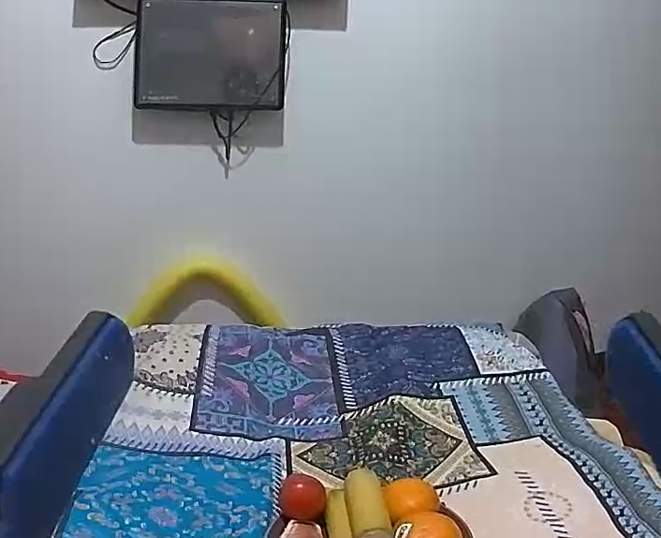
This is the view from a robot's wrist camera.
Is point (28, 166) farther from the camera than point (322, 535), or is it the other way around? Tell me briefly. Of point (28, 166) and point (322, 535), the camera is farther from point (28, 166).
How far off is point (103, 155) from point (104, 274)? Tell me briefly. As the crow flies, point (104, 274) to point (103, 155) is 0.34 metres.
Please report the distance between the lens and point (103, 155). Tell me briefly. The camera is separated from point (103, 155) by 1.46 metres.
